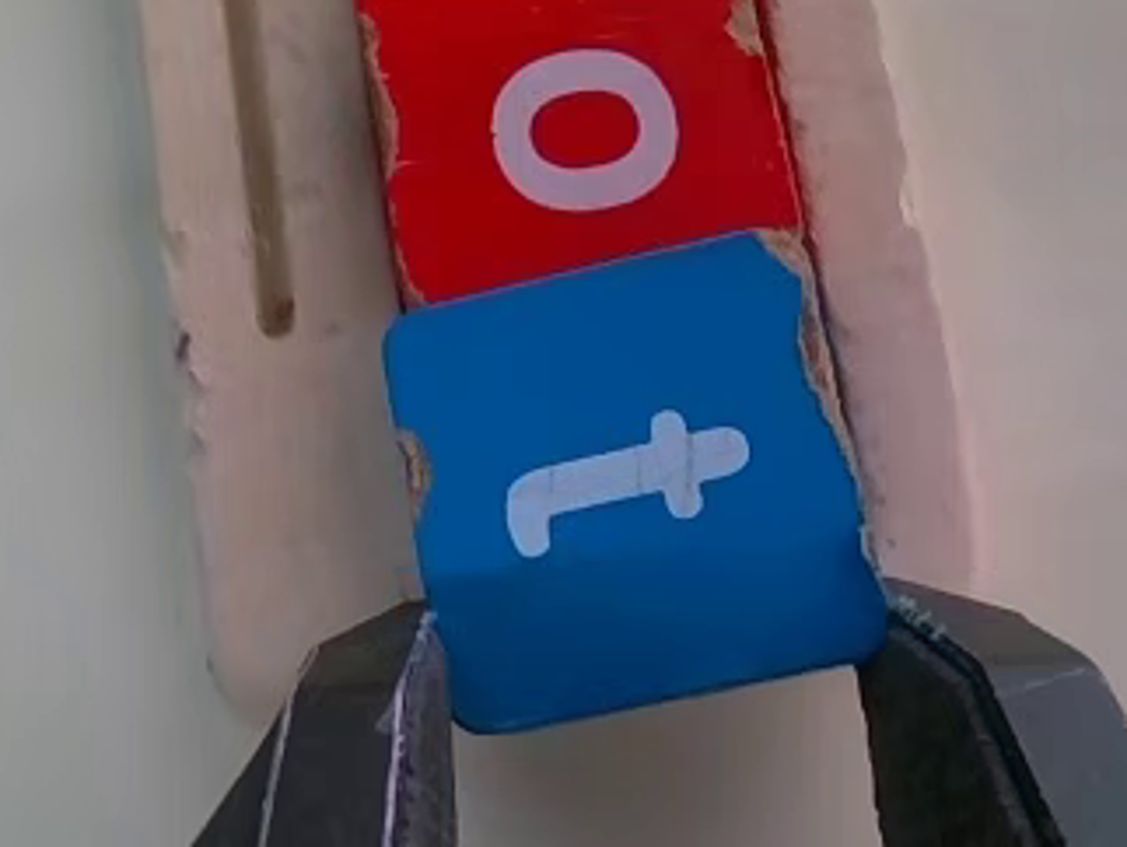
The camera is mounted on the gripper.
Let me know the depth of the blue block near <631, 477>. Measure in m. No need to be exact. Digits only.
0.09
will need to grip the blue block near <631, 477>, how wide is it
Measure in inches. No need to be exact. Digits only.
1
